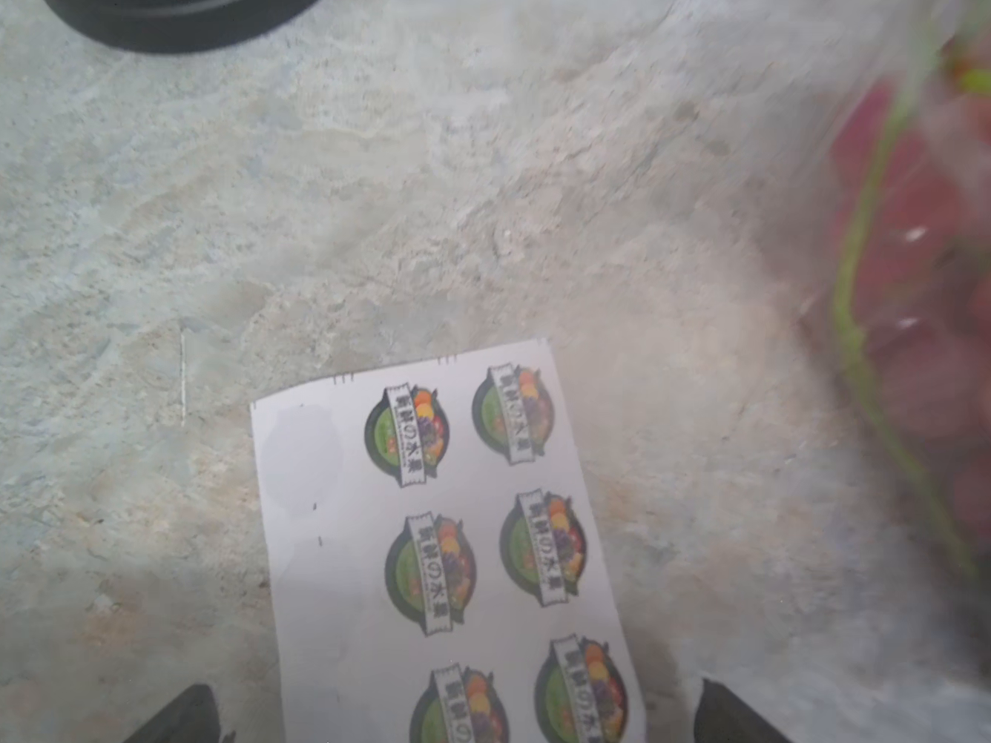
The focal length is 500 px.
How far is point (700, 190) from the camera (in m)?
0.129
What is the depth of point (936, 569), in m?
0.103
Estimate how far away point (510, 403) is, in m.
0.117
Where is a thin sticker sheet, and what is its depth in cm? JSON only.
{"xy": [467, 721], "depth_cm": 10.0}
